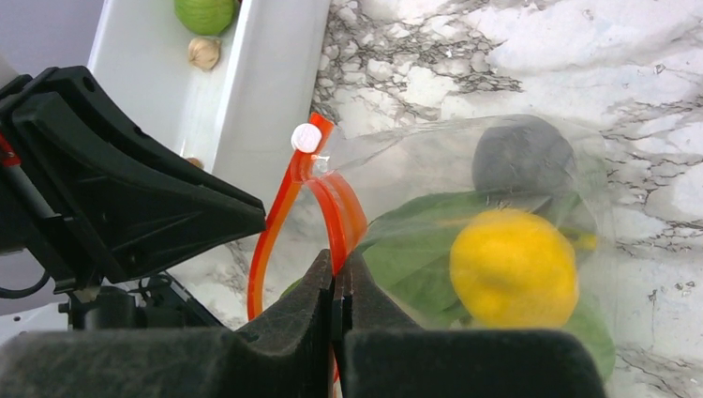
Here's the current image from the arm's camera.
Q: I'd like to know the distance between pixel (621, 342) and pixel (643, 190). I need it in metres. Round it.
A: That's roughly 0.12 m.
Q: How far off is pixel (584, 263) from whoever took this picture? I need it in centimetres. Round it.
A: Pixel (584, 263) sits about 30 cm away.
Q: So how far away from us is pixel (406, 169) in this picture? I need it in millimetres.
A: About 420 mm from the camera.
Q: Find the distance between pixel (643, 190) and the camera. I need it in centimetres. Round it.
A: I'd say 31 cm.
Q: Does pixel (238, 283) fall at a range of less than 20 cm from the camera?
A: no
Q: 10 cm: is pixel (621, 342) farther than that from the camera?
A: yes
